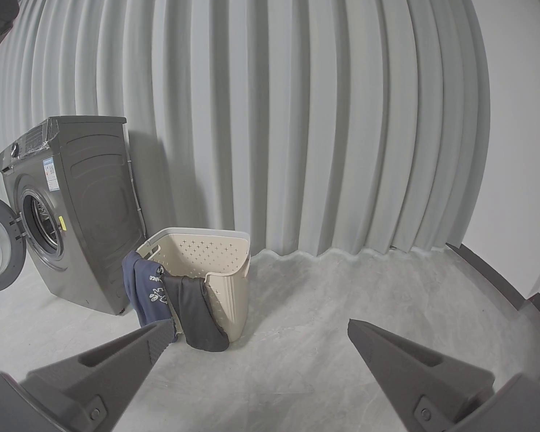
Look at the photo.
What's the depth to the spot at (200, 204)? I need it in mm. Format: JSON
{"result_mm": 1043}
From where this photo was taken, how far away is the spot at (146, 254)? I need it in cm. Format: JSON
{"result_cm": 59.2}
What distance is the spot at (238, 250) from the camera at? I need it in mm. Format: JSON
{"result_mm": 710}
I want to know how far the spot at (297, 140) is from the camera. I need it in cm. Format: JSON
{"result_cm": 89.2}
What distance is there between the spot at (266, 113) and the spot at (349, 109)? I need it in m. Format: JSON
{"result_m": 0.432}
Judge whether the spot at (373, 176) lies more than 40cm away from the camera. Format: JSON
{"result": true}
